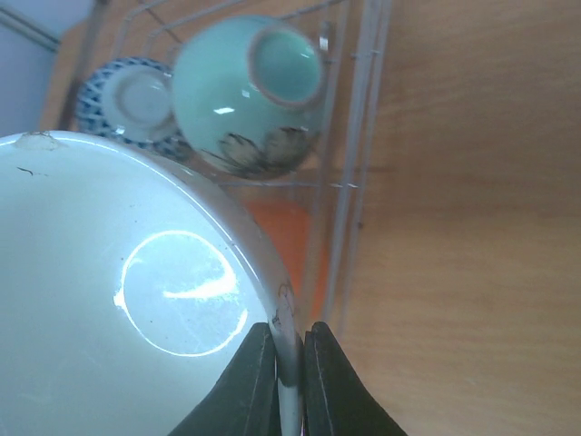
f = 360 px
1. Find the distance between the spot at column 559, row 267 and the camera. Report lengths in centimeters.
Estimated at 20.6 centimeters.
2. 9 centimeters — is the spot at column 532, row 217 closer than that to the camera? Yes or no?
no
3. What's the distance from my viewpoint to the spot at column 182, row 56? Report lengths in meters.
Its depth is about 0.239 meters.
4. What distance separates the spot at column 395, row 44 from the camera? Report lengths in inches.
Close to 11.6 inches.
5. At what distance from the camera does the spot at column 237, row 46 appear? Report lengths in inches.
Around 8.2 inches.
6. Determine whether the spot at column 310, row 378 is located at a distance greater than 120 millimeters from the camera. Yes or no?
no
